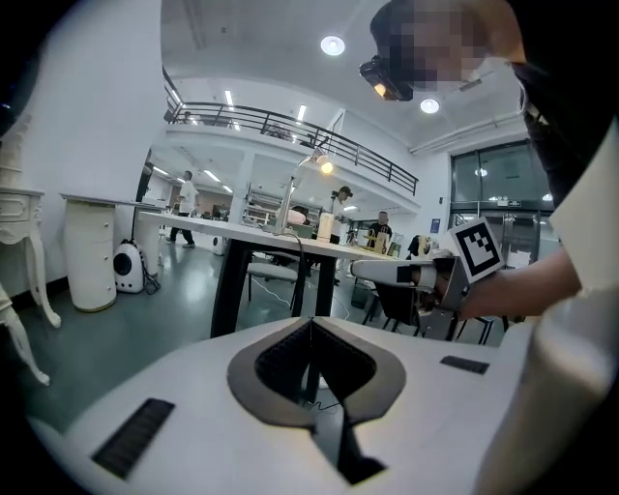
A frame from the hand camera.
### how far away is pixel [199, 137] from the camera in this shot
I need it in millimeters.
Roughly 2427 millimeters.

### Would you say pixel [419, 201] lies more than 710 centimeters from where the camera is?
No.

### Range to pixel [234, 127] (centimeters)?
Roughly 295.8 centimeters.

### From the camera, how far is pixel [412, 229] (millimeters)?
Roughly 4423 millimeters.

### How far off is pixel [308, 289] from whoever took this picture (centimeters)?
Roughly 208.1 centimeters.

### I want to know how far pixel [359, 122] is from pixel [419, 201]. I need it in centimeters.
Roughly 325.9 centimeters.

